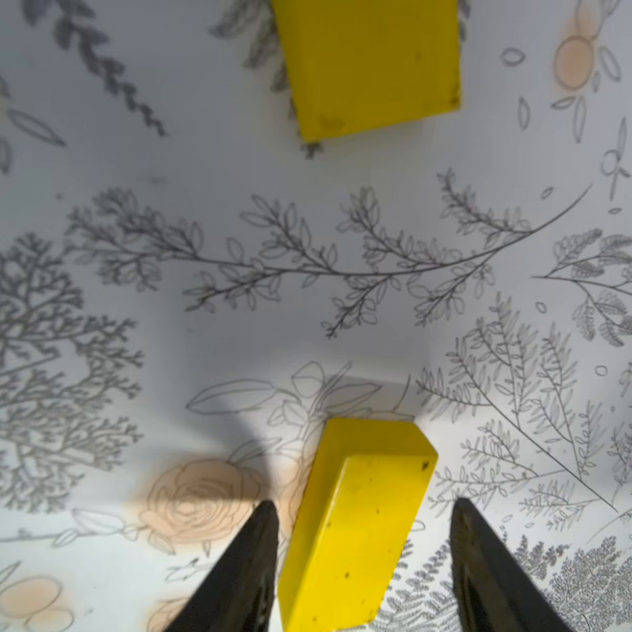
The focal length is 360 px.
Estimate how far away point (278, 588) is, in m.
0.106
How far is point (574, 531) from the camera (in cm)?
17.2
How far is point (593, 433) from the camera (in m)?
0.149
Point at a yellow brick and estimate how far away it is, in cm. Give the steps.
Pixel: (357, 524)
Opposite edges: (299, 510), (404, 545)
Span in pixels = √((404 - 299)² + (545 - 510)²) = 111 px
Physical span ≈ 3.1 cm
Depth = focal length · physical span / span in pixels = 360 · 3.1 / 111 = 10.1 cm
